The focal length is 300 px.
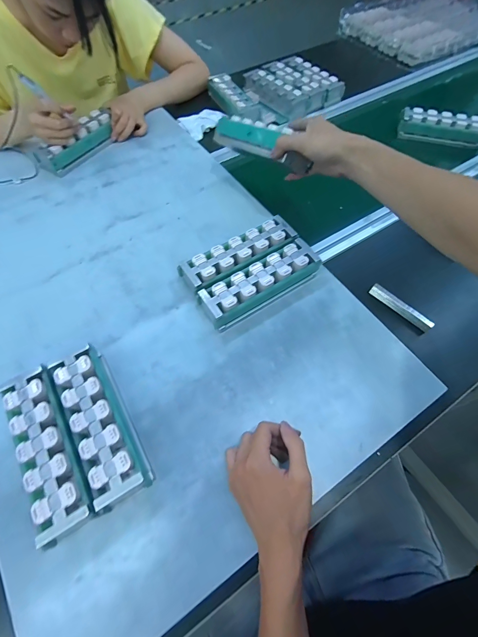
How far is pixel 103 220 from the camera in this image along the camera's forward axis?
578 mm

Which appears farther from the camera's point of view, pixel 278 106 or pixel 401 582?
pixel 278 106

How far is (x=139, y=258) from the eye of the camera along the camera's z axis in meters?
0.52

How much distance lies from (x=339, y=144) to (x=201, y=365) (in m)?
0.35

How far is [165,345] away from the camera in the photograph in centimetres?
44.7

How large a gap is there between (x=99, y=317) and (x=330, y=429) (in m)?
0.37

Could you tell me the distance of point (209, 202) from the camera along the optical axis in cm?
59.2

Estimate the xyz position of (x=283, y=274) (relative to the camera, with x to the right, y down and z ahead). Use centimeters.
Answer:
(6.6, -6.6, 45.5)

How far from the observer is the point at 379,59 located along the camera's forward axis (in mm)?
976

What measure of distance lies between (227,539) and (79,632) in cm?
16.7

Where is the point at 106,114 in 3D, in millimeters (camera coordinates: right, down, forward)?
(-293, -452, 675)

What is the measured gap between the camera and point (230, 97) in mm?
748

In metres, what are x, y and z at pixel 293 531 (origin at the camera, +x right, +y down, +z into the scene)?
(0.054, 0.209, 0.298)

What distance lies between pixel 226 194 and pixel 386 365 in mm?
423

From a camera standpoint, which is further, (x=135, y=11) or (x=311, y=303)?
(x=135, y=11)

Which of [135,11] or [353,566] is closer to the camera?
[353,566]

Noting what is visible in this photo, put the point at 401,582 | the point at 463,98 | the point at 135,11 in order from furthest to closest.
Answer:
the point at 463,98 > the point at 135,11 > the point at 401,582

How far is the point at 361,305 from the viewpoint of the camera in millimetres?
485

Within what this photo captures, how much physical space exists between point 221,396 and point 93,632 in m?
0.26

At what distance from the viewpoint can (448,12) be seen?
104.4 cm

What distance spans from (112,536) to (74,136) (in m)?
0.72

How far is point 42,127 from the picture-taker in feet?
1.90

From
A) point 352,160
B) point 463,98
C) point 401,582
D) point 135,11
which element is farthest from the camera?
point 463,98
